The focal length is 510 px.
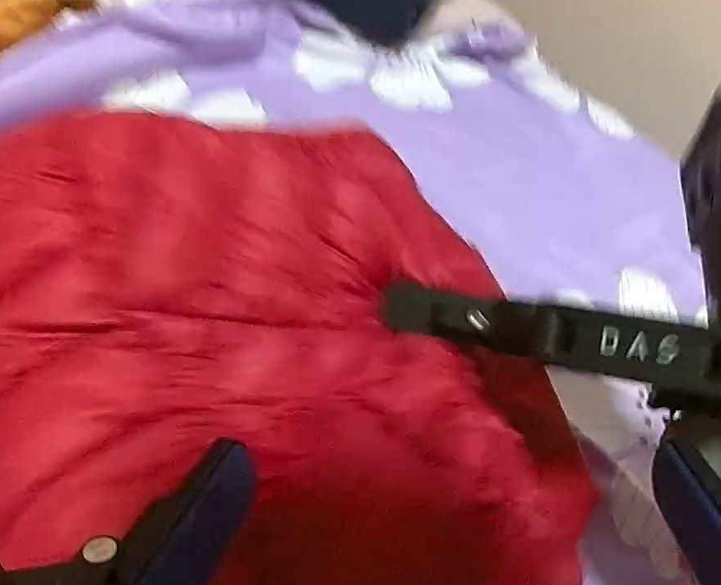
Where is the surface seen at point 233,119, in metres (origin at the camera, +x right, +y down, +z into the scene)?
(-0.120, -0.154, 0.429)

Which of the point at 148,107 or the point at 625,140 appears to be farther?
the point at 625,140

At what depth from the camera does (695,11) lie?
2.299 ft

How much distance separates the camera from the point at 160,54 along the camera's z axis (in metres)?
0.43

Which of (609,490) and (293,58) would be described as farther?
(293,58)

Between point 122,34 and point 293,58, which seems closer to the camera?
point 122,34

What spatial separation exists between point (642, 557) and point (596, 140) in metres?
0.43

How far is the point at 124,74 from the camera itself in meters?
0.42

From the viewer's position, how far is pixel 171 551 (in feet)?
0.27

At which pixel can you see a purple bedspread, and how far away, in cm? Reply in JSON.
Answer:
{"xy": [541, 161], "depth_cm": 44.1}

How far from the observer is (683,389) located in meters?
0.10

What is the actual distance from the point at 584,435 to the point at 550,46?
1.03m

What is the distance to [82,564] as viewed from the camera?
0.07m

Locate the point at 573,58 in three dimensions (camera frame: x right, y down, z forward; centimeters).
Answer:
(45.4, -53.3, 97.1)

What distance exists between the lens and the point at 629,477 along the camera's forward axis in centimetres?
24.9

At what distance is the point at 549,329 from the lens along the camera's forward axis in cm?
12.5

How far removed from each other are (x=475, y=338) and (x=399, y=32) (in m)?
0.43

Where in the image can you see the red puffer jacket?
(228, 358)

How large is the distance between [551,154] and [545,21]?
0.77 meters
